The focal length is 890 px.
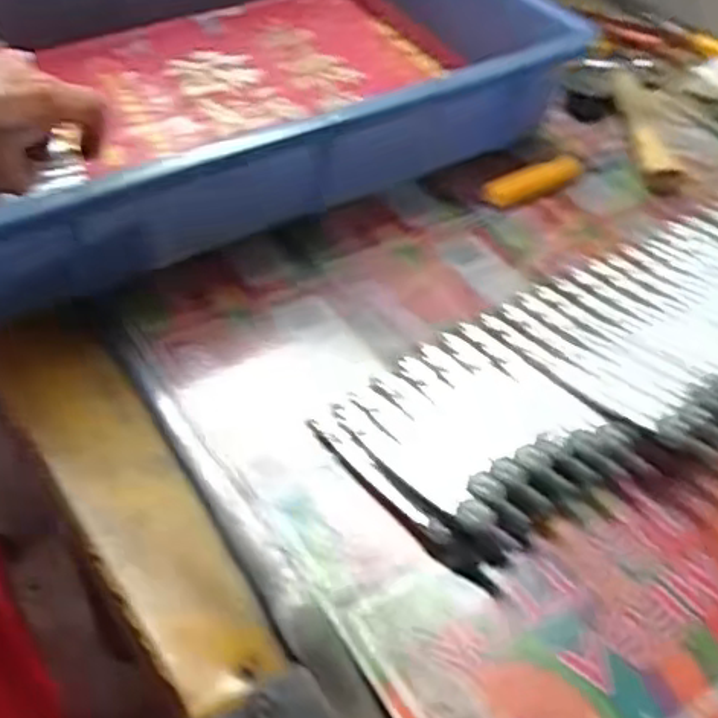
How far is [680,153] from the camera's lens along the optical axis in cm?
63.3

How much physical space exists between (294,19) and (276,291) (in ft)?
1.001

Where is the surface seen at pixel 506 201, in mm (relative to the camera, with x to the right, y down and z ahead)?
(95, -102, 583)

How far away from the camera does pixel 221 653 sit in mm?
354

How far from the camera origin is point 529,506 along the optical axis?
403 millimetres

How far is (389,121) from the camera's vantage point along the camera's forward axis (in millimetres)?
505

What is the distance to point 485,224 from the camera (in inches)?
22.19

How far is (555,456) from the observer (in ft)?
1.365

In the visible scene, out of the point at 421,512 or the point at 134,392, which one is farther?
the point at 134,392

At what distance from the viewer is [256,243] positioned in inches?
20.59

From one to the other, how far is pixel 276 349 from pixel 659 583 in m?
0.217

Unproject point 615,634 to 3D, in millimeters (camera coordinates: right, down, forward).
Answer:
(107, 115, 378)

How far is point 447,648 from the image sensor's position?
0.367m

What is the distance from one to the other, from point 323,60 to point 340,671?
1.526 feet

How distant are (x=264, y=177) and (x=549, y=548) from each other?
243 millimetres

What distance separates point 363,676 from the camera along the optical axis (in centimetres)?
35.0

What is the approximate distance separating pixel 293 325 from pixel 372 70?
11.06 inches

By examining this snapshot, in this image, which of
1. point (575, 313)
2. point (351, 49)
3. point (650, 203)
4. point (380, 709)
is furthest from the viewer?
point (351, 49)

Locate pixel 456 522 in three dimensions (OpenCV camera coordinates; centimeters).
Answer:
(4.3, 7.2, 39.4)

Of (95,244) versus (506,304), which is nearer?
(95,244)

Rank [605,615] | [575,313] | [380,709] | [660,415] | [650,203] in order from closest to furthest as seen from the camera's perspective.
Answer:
[380,709]
[605,615]
[660,415]
[575,313]
[650,203]

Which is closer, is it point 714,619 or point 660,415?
point 714,619

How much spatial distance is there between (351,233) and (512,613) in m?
0.253
